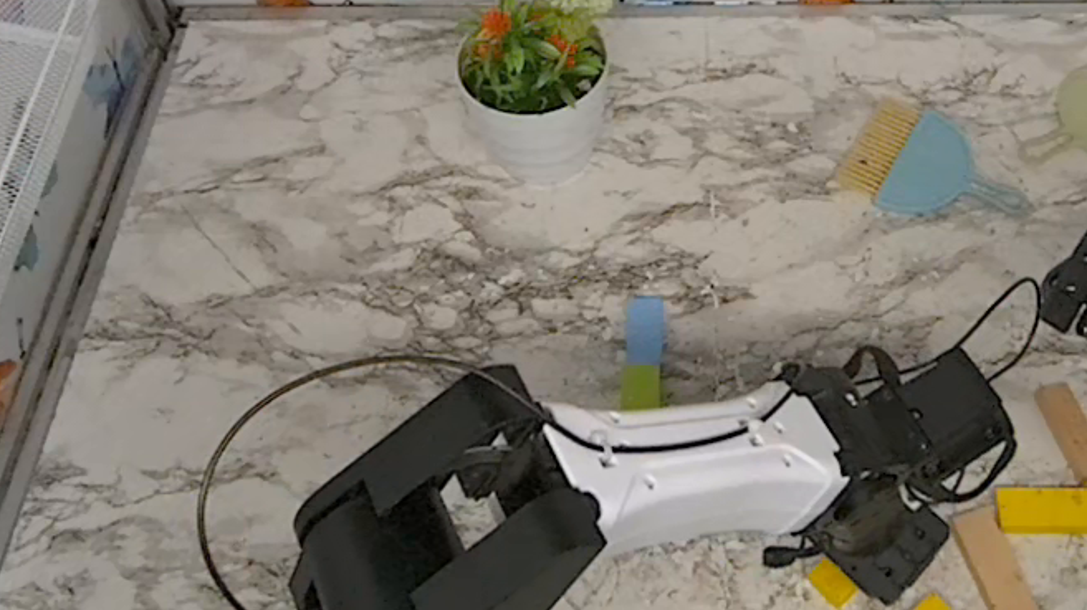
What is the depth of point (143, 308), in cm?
102.4
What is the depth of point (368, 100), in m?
1.169
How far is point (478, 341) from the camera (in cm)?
100.5
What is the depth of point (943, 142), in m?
1.128
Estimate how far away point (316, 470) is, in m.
0.934
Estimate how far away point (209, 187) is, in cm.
110.0
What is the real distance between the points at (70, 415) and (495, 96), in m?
0.412
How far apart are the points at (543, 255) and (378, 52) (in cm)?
29.4
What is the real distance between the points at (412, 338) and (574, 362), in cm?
13.4
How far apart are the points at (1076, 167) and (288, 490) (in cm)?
71.1
